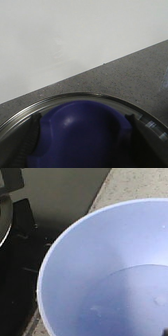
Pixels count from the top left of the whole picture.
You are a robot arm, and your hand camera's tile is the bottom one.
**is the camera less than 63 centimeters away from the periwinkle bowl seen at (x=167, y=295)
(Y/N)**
Y

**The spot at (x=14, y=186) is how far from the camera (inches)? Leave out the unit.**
15.6

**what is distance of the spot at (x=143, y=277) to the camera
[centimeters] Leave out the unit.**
31.3

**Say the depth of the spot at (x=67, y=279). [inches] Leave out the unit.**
11.1

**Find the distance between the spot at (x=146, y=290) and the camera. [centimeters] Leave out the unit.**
30.8

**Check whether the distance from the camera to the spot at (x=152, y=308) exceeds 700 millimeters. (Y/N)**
N

